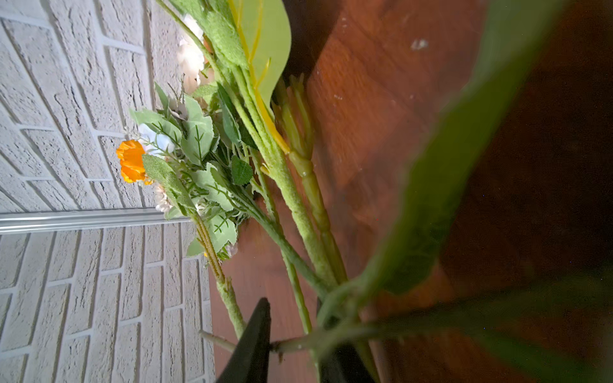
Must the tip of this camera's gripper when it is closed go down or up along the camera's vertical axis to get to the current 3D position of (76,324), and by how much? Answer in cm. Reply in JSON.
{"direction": "down", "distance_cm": 23.7}

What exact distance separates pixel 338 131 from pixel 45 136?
0.480 meters

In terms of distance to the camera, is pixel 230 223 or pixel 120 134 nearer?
pixel 230 223

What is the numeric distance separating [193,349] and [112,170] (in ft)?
1.467

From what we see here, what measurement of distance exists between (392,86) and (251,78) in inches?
2.75

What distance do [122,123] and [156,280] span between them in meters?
0.421

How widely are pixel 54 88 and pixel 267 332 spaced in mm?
395

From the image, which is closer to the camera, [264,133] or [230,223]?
[264,133]

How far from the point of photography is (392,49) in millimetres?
82

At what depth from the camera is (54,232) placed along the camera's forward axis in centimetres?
53.7

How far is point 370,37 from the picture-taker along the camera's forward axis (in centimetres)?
9.0

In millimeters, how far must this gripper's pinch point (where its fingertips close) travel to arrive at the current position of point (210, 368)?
623

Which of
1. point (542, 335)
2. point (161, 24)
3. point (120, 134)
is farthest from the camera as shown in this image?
point (120, 134)

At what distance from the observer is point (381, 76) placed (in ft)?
0.282

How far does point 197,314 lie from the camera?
584mm

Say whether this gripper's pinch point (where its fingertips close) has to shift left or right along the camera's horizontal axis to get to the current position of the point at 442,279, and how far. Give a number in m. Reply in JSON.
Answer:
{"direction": "right", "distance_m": 0.047}

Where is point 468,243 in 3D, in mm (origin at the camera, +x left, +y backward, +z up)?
(-51, -63, -15)

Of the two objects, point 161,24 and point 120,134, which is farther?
point 120,134

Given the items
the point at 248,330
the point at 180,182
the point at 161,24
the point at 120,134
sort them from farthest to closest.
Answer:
the point at 120,134, the point at 161,24, the point at 180,182, the point at 248,330

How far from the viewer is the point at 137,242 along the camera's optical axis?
602 millimetres

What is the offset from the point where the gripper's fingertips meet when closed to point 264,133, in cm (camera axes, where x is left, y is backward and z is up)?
(1.8, -2.2, 7.9)

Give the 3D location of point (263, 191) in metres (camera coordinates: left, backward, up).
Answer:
(0.026, -0.173, -0.003)

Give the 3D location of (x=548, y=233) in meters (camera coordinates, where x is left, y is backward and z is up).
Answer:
(-0.058, -0.049, -0.010)

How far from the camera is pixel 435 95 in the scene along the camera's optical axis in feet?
0.228

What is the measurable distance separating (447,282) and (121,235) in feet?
2.469

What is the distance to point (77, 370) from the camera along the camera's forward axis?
0.454 meters

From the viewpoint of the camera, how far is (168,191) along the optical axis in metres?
0.215
